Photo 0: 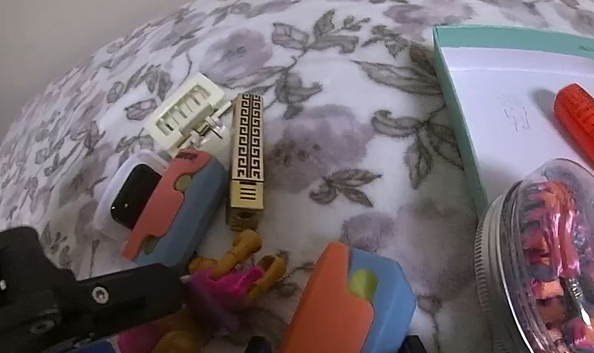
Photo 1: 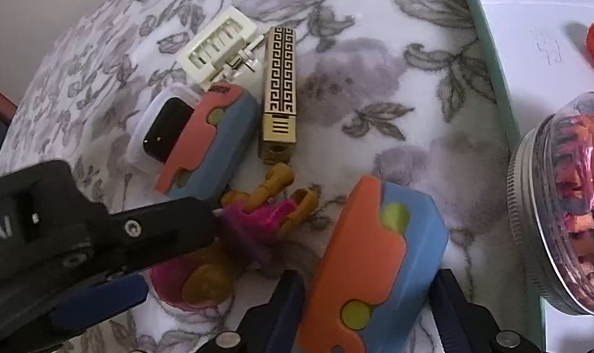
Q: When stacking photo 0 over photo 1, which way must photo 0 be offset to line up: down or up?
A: up
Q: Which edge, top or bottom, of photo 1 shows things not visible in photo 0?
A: bottom
